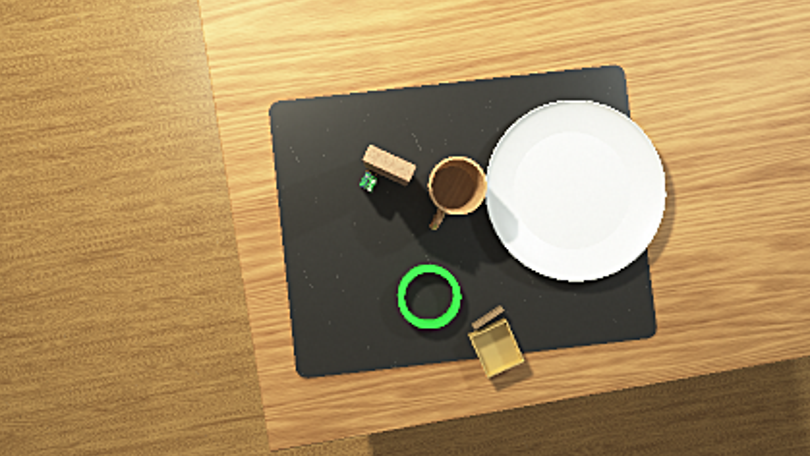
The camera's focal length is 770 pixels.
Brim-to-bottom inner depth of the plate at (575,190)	23 mm
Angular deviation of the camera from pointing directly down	2°
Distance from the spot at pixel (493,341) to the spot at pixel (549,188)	252 mm
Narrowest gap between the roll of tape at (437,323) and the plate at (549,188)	91 mm
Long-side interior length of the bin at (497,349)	63 mm
